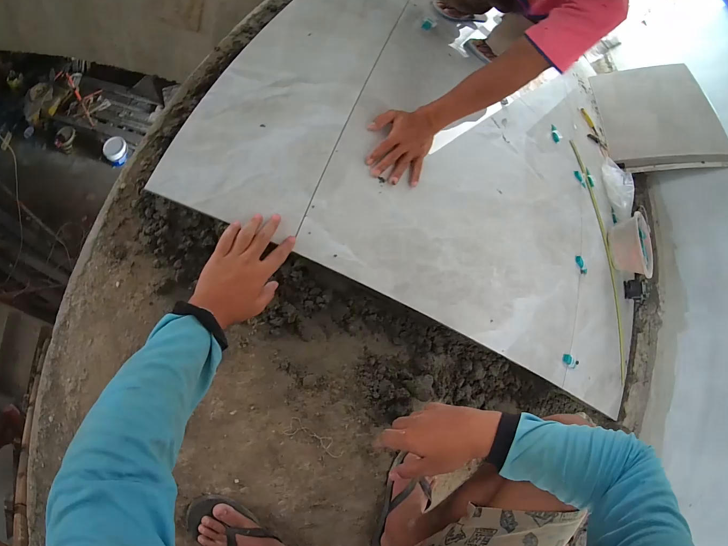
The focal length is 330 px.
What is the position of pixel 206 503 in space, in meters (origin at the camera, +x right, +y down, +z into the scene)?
(-0.238, 0.356, 0.377)

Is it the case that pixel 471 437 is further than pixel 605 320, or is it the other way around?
pixel 605 320

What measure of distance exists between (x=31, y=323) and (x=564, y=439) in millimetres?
2530

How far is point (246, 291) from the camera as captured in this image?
15.55 inches

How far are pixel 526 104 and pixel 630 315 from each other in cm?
94.0

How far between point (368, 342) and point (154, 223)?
0.409 meters

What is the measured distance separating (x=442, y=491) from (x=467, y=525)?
0.959ft

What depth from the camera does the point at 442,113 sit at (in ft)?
1.880

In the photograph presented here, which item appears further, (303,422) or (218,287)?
(303,422)

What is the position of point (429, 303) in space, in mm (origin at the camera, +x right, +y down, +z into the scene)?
(114, 52, 570)

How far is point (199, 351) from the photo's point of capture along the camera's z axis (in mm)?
302

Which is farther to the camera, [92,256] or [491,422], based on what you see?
[92,256]

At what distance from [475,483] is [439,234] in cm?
43.0

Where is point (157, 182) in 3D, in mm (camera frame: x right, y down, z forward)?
(-287, -139, 393)

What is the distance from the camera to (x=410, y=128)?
576 millimetres

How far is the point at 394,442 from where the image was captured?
357 millimetres

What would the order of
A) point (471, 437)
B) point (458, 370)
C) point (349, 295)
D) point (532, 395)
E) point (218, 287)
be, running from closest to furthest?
point (471, 437) < point (218, 287) < point (349, 295) < point (458, 370) < point (532, 395)

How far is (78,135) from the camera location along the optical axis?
2.464 metres

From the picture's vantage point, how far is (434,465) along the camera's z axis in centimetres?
31.0

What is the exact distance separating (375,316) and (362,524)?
416 millimetres

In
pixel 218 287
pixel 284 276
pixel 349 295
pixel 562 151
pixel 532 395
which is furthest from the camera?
pixel 562 151

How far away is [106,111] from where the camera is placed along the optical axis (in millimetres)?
2671

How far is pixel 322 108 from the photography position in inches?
21.01
